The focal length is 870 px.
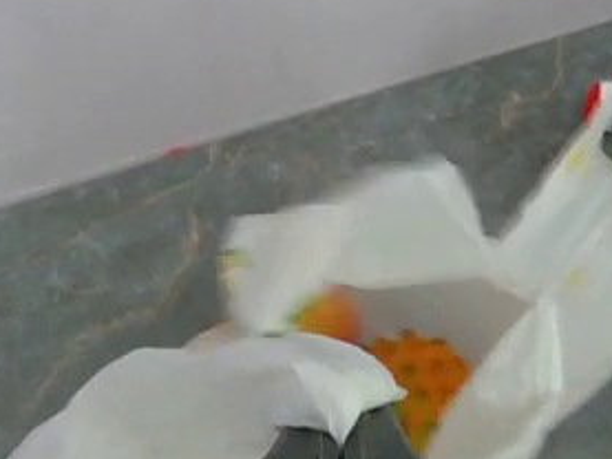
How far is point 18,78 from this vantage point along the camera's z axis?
548mm

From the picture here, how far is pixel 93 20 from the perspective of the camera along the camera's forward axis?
531mm

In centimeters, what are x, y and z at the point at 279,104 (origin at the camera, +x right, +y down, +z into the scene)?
(-1.9, -9.5, 67.6)

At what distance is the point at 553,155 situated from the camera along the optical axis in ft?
2.237

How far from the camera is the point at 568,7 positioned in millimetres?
709

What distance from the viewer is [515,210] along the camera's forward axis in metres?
0.657

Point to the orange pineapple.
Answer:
(418,376)

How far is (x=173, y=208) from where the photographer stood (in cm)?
64.9

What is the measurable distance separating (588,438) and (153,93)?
1.256ft

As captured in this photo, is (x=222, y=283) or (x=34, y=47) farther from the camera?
(x=222, y=283)

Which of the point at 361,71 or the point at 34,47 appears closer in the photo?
the point at 34,47

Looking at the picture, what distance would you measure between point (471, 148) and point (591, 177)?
1.187 ft

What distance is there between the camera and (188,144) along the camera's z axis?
0.673 metres

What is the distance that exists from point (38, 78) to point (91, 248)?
0.437 ft

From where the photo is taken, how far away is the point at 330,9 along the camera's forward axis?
603 millimetres

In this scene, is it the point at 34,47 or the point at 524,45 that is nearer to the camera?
the point at 34,47

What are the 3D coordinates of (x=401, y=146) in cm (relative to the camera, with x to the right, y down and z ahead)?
(7.5, -6.4, 68.1)

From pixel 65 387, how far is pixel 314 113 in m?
0.281
